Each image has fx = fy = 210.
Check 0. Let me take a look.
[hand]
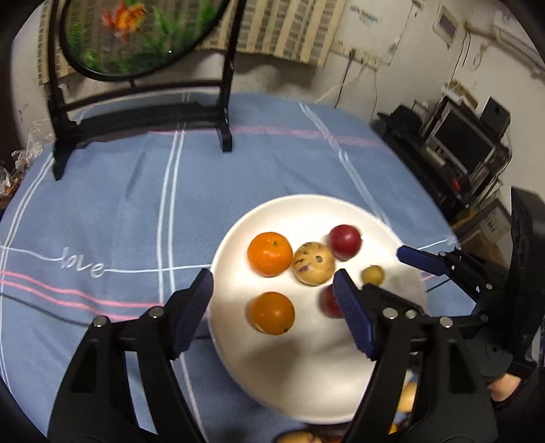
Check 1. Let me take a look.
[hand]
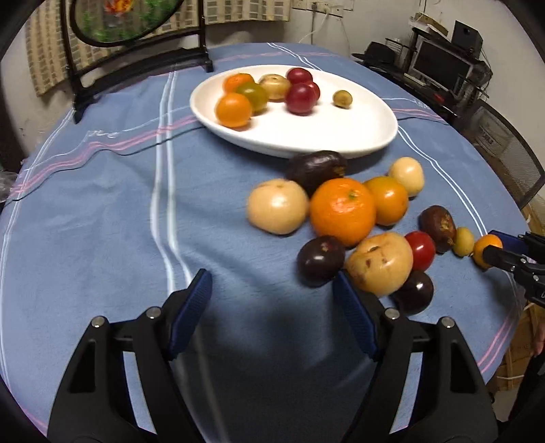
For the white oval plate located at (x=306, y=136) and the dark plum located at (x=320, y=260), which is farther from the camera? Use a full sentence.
Of the white oval plate located at (x=306, y=136) and the dark plum located at (x=320, y=260), the one farther from the camera is the white oval plate.

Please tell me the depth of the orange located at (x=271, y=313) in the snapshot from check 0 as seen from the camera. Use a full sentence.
The distance from the camera to the orange located at (x=271, y=313) in the snapshot from check 0 is 0.154 metres.

